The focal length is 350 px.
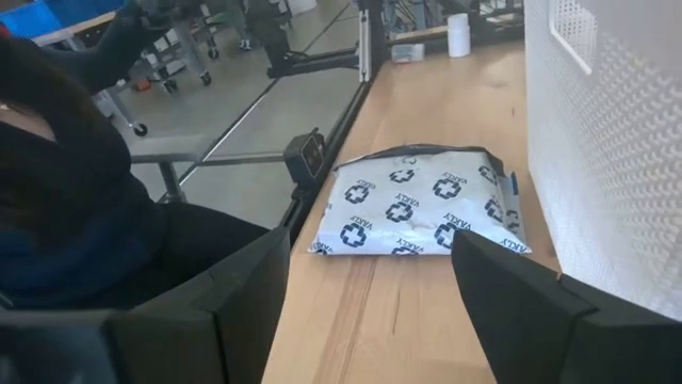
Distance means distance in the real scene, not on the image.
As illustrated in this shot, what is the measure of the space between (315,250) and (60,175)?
0.327m

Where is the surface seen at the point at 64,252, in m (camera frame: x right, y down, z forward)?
(-0.332, 0.075, 0.410)

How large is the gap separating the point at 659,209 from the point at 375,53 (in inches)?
27.02

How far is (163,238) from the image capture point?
0.524 meters

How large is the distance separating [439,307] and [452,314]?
0.011 meters

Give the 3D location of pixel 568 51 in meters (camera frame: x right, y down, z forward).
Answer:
(0.127, -0.077, 0.187)

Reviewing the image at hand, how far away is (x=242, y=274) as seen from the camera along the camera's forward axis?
7.3cm

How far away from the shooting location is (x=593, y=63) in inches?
6.14

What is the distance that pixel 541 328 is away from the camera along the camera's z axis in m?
0.066

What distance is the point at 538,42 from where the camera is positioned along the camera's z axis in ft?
0.816

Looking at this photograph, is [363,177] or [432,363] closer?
[432,363]

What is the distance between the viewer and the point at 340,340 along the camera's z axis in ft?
0.879

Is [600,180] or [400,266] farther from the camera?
[400,266]

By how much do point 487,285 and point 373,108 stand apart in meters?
0.535

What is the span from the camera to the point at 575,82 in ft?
0.597

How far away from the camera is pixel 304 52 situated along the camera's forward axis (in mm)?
869

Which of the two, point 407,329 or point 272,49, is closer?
point 407,329

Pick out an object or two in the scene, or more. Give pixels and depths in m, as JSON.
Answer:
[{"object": "cross-printed soft pack", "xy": [421, 213], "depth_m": 0.299}]
